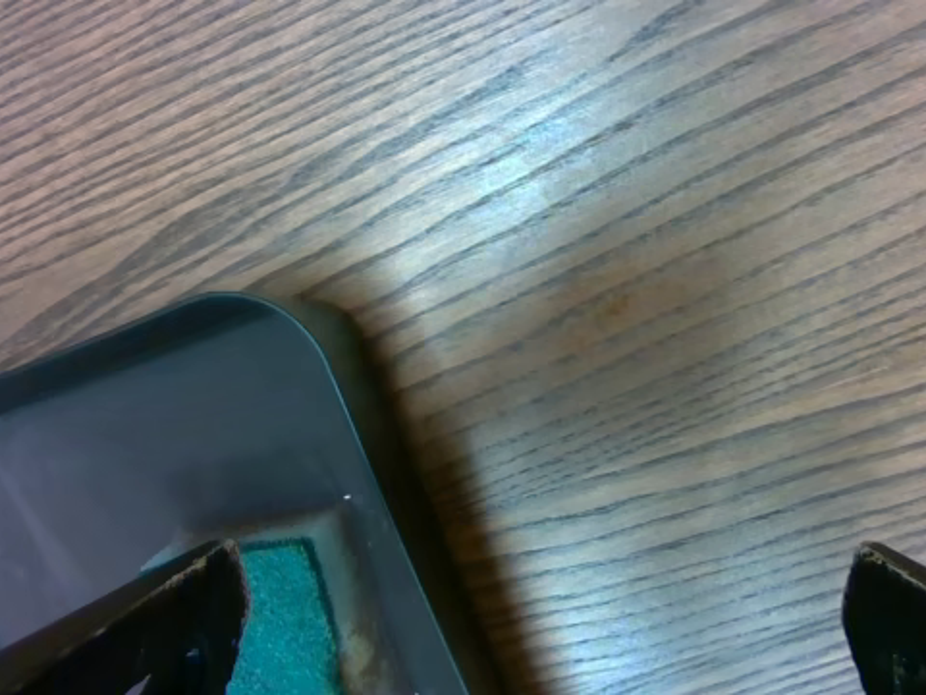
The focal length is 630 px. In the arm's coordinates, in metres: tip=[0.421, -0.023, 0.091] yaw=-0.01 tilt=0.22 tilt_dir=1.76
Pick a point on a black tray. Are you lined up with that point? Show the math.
Black tray: pixel (203, 421)
Where the gripper would land: (557, 393)
Gap right in the picture ≈ -0.113 m
Gap up in the picture ≈ -0.012 m
Picture right, in the arm's axes = (cos(yaw), sin(yaw)) = (cos(-0.01), sin(-0.01)) = (1.000, -0.010)
Picture up, in the arm's axes = (-sin(yaw), cos(yaw)) = (0.010, 1.000)
Move = gap right * picture right + gap up * picture up = -0.113 * (1.000, -0.010) + (-0.012) * (0.010, 1.000) = (-0.113, -0.011) m
New position = tip + move = (0.421, -0.023) + (-0.113, -0.011) = (0.308, -0.034) m
Distance to move = sqrt((-0.113)^2 + (-0.011)^2) = 0.114 m
Lined up (within 0.02 m)? 0.114 >= 0.02, so no
